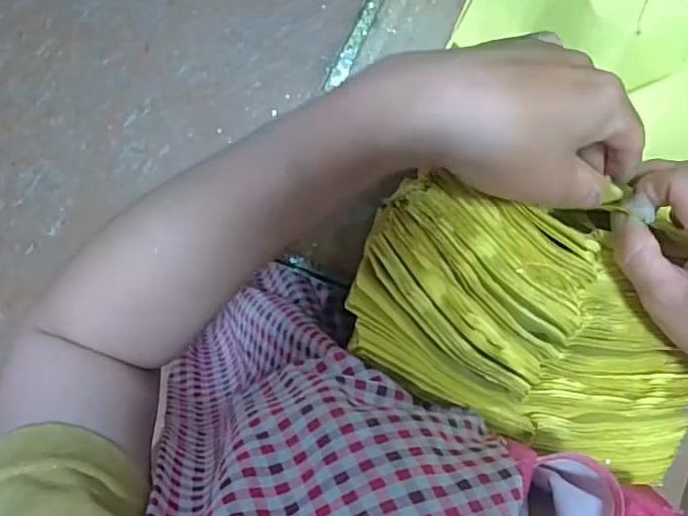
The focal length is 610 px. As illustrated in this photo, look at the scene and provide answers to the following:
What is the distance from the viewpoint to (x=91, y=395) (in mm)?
251

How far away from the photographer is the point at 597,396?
292mm

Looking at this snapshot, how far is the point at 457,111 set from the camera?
21.8 centimetres

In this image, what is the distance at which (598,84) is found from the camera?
229 millimetres

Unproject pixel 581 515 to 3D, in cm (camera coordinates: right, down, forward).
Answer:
(10.4, 11.5, 24.0)

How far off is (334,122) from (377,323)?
0.117 meters

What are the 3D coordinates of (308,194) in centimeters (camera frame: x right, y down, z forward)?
(-1.5, -2.5, 23.8)

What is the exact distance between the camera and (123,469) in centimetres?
22.6

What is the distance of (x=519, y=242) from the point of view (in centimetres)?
30.2

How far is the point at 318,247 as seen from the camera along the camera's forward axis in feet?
1.393

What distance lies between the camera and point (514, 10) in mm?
379

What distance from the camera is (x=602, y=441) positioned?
315mm

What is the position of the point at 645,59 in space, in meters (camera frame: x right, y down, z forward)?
(0.173, -0.132, 0.331)
